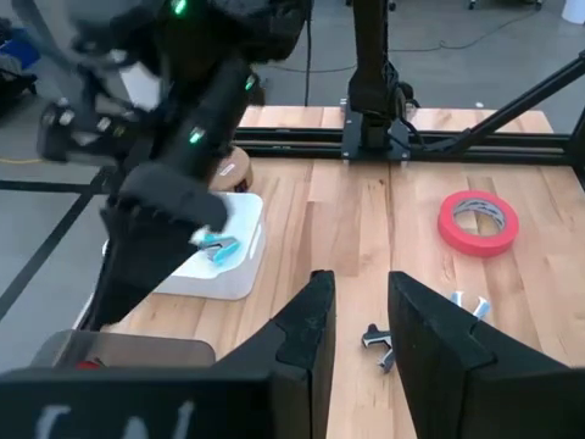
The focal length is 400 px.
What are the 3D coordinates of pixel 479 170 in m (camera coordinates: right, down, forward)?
(0.343, -0.090, 0.694)

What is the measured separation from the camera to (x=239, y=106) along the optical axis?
11.68 inches

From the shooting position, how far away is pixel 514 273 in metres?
0.536

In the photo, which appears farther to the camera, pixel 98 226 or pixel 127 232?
pixel 98 226

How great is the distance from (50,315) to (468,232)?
5.273ft

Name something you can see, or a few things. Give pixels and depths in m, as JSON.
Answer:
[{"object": "white tray", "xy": [240, 274], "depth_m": 0.524}]

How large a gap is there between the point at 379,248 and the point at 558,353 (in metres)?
0.268

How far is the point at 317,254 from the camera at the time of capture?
1.971 feet

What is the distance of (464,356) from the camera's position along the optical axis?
60mm

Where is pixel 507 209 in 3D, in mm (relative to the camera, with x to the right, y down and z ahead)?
(339, -16, 592)

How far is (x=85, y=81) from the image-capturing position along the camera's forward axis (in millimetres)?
249

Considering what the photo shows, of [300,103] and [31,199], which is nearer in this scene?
[31,199]

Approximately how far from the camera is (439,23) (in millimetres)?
3166

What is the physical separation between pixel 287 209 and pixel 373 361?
298 mm

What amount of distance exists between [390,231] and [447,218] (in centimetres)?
9.0

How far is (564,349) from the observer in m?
0.454

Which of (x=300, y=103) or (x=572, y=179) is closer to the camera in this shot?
(x=572, y=179)

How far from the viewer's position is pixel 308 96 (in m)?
2.576
